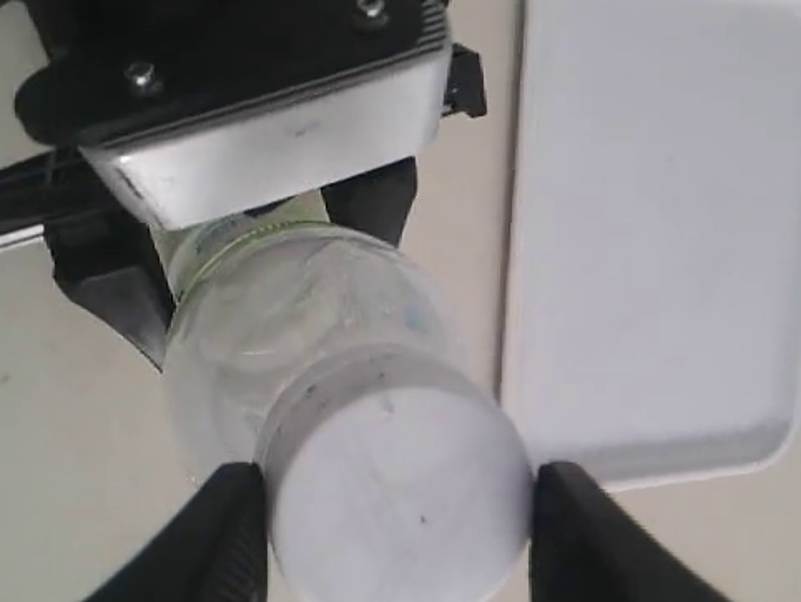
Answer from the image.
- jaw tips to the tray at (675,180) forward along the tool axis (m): 0.31
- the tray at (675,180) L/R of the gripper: right
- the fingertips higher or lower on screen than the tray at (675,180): lower
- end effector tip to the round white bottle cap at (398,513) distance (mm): 22
